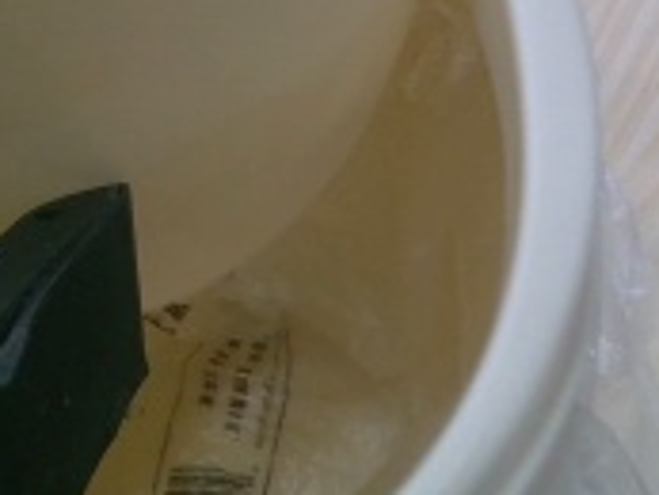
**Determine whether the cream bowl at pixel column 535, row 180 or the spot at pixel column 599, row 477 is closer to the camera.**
The cream bowl at pixel column 535, row 180 sits closer.

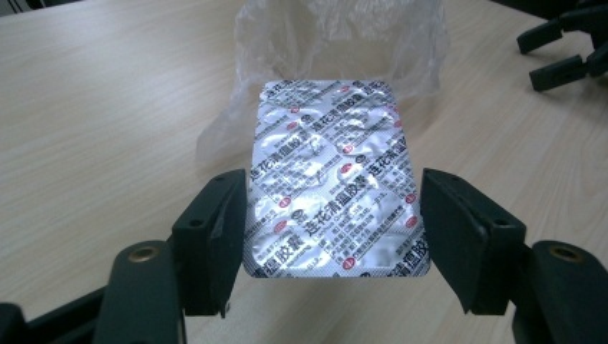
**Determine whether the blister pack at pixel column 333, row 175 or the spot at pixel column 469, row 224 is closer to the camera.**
The spot at pixel column 469, row 224 sits closer.

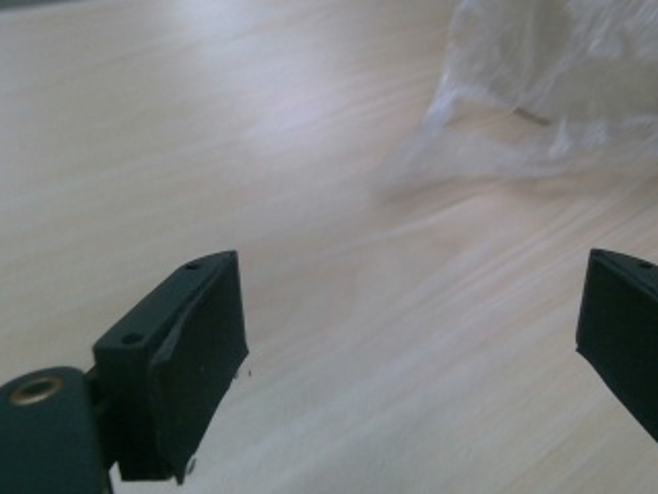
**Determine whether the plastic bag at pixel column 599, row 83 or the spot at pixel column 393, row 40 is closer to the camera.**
The plastic bag at pixel column 599, row 83 sits closer.

